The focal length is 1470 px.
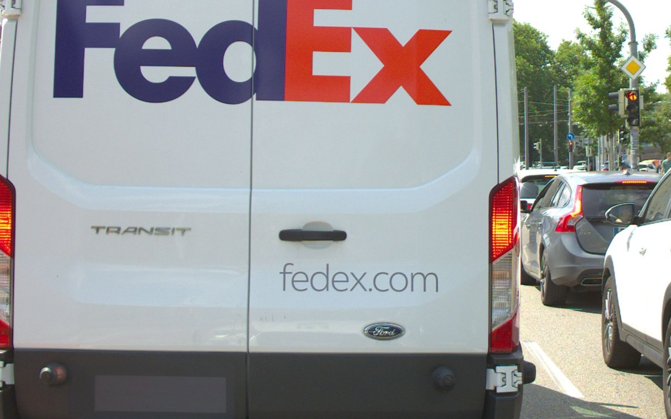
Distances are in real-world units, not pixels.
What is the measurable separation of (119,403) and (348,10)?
161cm

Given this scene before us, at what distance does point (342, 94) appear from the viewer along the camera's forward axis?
5.20m

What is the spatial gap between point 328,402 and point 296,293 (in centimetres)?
39

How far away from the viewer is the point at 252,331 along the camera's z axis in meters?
5.14

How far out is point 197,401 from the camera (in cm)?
517

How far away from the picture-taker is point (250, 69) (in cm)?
523

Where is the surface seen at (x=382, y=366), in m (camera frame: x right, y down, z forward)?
(0.17, 0.55, 5.16)

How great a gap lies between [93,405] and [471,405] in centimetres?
134

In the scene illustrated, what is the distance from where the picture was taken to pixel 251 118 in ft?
17.1

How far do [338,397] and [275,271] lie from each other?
0.49 m

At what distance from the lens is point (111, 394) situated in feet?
17.0

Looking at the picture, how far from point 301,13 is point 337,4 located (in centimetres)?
13

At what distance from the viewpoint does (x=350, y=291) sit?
5.17 meters

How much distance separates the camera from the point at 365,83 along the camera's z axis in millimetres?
5173

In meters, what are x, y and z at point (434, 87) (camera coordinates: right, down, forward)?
(0.35, -0.44, 5.24)

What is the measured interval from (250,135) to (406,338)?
0.90m

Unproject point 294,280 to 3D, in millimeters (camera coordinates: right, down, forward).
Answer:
(-143, 251, 5187)

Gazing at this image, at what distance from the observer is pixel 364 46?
206 inches
